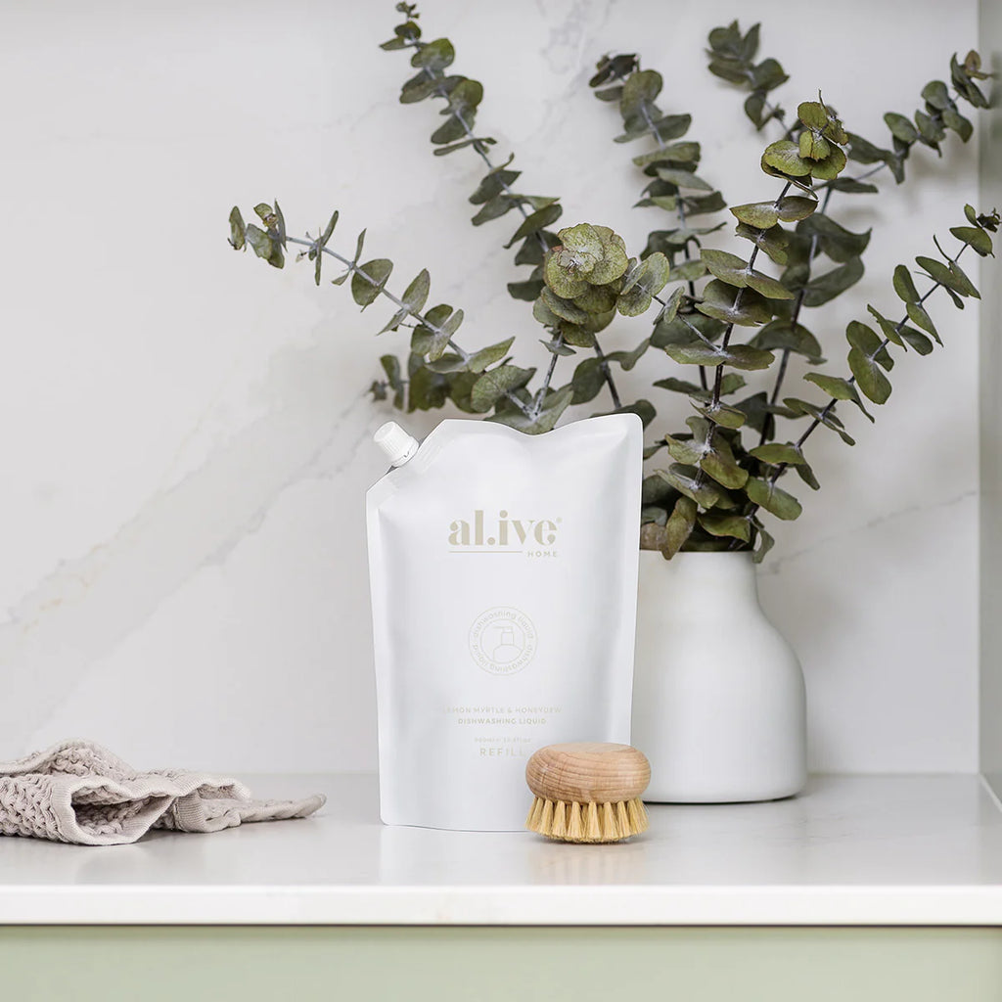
From the viewpoint of this photo, the wooden brush handle near (588, 773) is 1.0m away.
Measured point to point, the dish brush near (587, 792) and the white ceramic vase near (714, 684) are 0.2m apart.
Weighing the eucalyptus branch near (494, 176) against the natural bristle near (587, 820) for camera distance, the nearer is the natural bristle.
The camera sees the white ceramic vase near (714, 684) at a depth of 1.2m.
The camera's distance to the white refill pouch near (498, 610) comes out to 1.1m.
